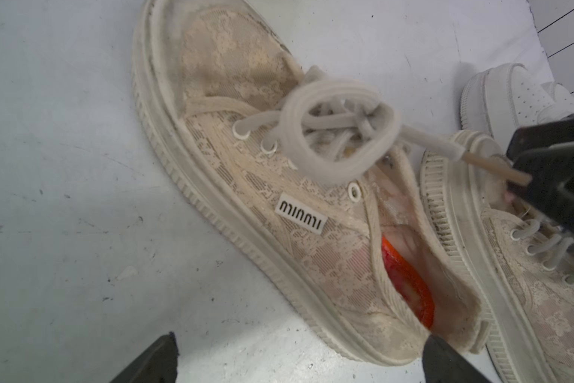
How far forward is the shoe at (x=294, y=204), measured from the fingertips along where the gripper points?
5.5 centimeters
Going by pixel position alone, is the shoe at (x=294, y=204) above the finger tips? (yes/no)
yes
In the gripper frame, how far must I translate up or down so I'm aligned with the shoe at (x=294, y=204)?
up: 2.8 centimeters
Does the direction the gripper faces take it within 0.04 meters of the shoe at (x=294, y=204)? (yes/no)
yes
